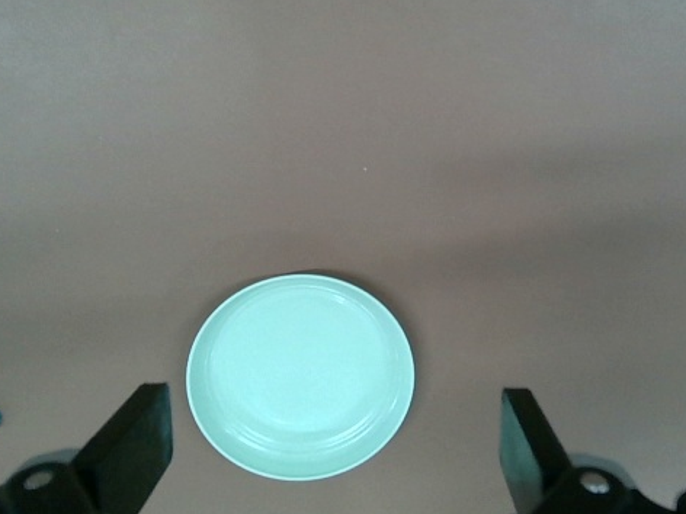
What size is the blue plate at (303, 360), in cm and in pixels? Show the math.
Real size: about 19.7 cm
Opposite edges: (186, 377), (413, 377)
Size in the image = 413 - 186 = 227 px
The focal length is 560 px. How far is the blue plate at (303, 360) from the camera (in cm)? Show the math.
Depth = focal length * real size / size in the image = 560 * 19.7 / 227 = 48.6 cm
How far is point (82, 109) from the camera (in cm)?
45.6
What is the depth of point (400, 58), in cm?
46.6
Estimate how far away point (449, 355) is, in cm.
52.4
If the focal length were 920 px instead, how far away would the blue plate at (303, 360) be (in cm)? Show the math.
Depth = focal length * real size / size in the image = 920 * 19.7 / 227 = 79.8 cm
